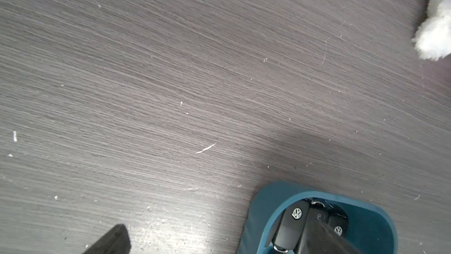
Which way should I jog the tool to line it up with the black plastic car key located at x=337, y=222, left or right? Tell me briefly.
Answer: The black plastic car key located at x=337, y=222? right.
If the end effector travels 5 cm straight along where it's pointed, does it stop short of the black plastic car key located at x=337, y=222? (yes/no)
Answer: yes
